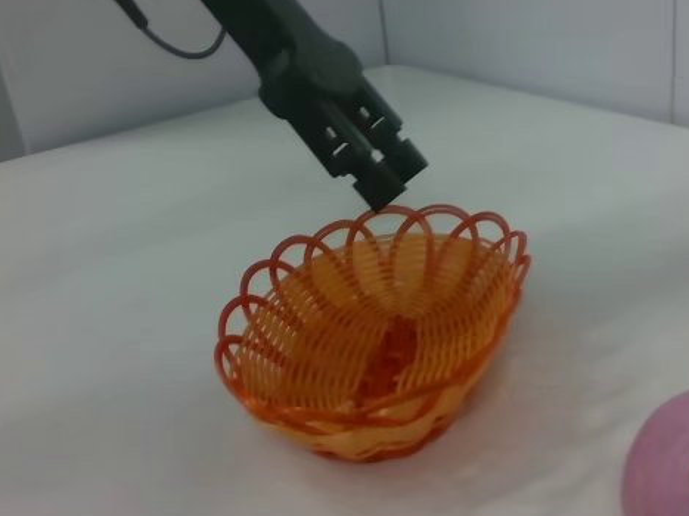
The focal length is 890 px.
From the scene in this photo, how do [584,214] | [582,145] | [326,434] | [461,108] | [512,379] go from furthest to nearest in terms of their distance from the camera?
[461,108]
[582,145]
[584,214]
[512,379]
[326,434]

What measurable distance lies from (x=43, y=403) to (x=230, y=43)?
60.4cm

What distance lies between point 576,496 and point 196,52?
734 millimetres

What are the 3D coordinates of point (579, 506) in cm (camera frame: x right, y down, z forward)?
(8.2, 8.7, 31.7)

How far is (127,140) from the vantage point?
0.889 meters

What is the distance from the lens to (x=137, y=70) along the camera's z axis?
0.923 m

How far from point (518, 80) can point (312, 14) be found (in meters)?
0.269

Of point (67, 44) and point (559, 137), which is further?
point (67, 44)

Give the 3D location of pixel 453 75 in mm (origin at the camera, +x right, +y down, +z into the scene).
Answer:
(116, -194, 947)

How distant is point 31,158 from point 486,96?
0.445 meters

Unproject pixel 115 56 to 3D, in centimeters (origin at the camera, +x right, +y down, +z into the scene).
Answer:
(-23.2, -20.5, 90.8)

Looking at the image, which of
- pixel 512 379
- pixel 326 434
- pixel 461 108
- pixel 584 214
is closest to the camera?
pixel 326 434

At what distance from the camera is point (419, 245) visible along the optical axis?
0.445 m

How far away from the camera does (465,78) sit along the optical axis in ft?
3.017

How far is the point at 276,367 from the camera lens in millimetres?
401

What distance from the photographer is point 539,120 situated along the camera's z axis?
75.1 cm

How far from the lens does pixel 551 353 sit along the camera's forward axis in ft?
1.348

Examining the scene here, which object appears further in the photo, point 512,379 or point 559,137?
point 559,137

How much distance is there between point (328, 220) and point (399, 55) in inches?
18.96

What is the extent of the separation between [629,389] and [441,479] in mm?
94

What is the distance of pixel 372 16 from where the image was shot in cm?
103.2

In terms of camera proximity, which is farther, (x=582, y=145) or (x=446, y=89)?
(x=446, y=89)

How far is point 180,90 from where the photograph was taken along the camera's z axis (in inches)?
37.44
